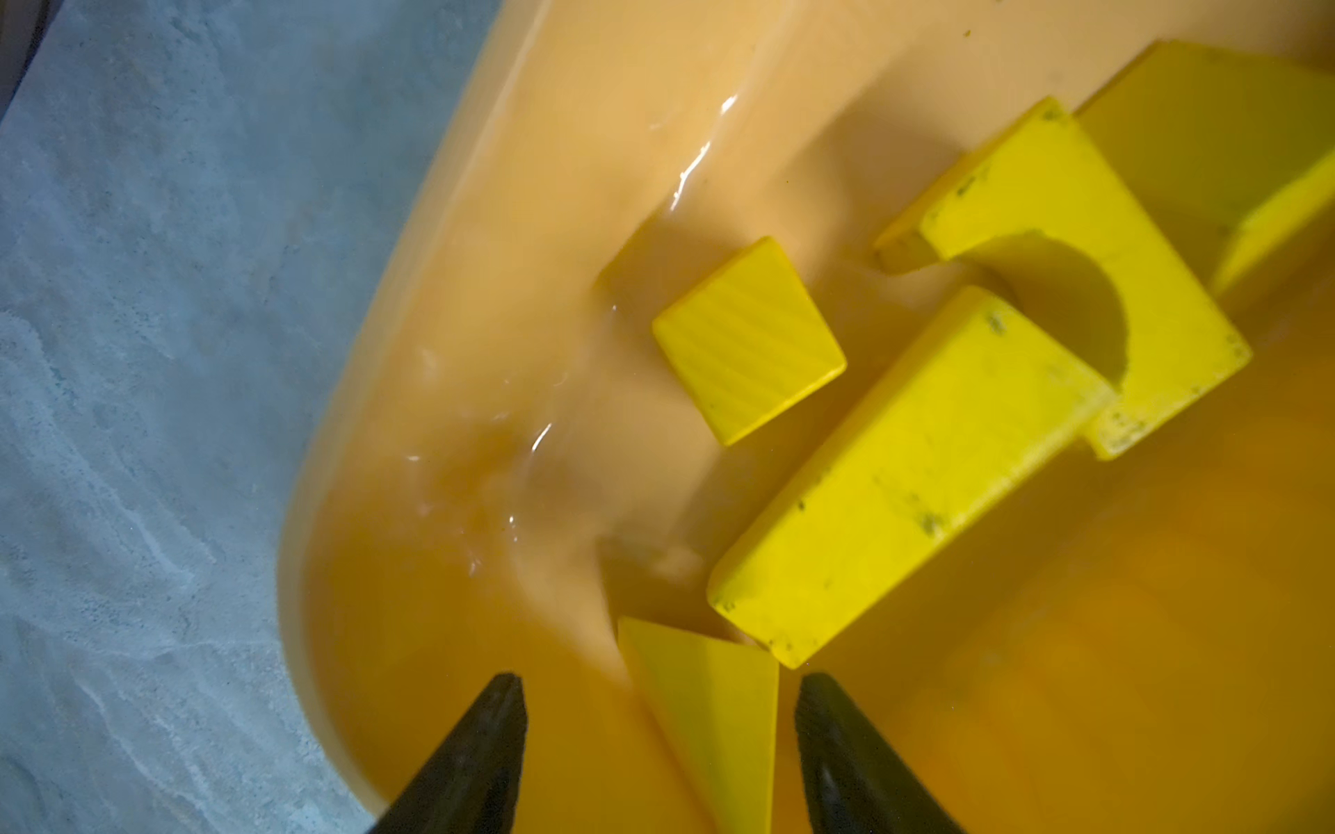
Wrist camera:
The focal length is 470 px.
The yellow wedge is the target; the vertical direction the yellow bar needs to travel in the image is down.
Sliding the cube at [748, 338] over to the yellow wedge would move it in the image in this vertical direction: down.
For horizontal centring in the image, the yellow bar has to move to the left.
